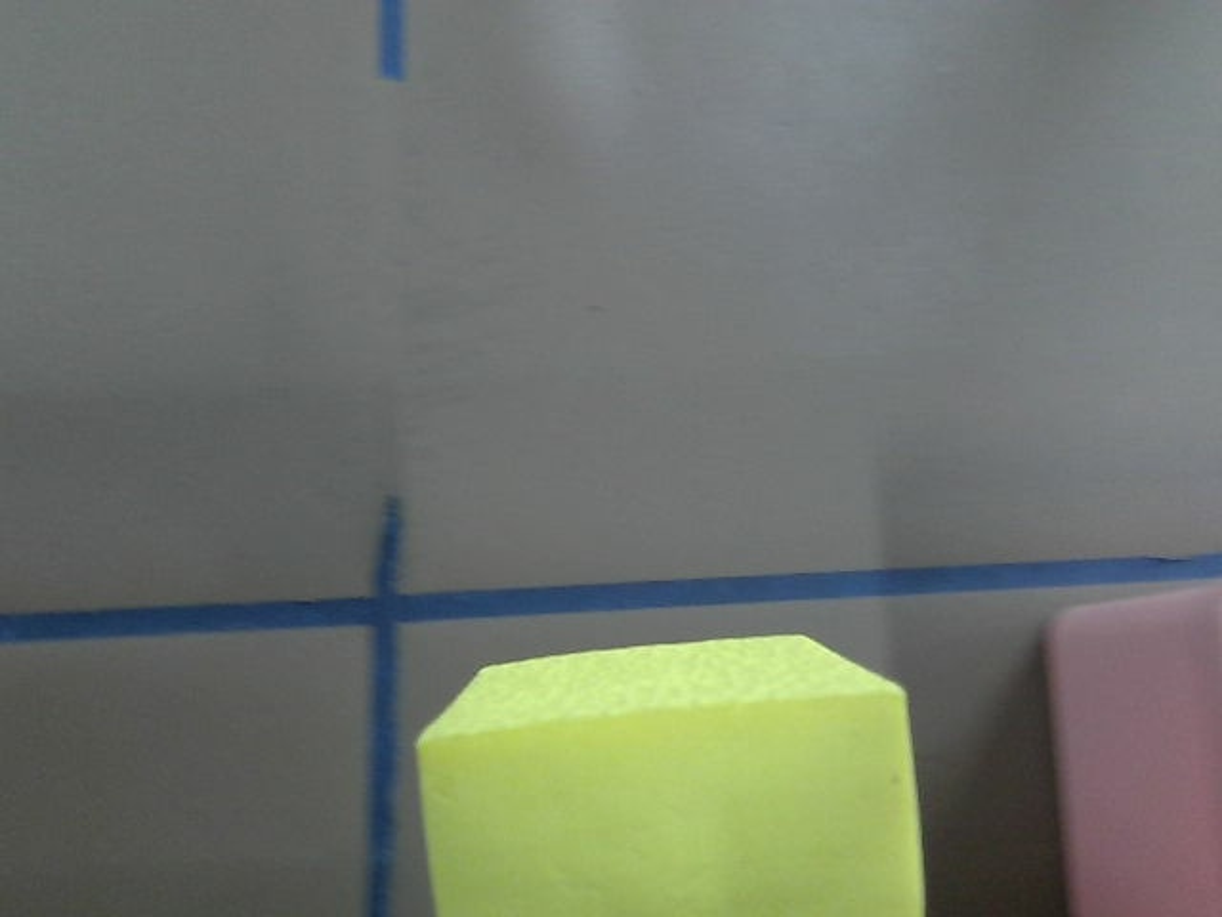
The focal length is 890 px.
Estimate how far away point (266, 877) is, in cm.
27.6
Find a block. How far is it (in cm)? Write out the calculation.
Location: (715, 778)
Endpoints: (421, 776), (913, 776)
Size in pixels = 913 - 421 = 492 px
True size ≈ 6.0 cm
Depth = focal length × true size / size in pixels = 890 × 6.0 / 492 = 10.9 cm
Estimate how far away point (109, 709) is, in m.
0.280
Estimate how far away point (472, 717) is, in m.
0.113
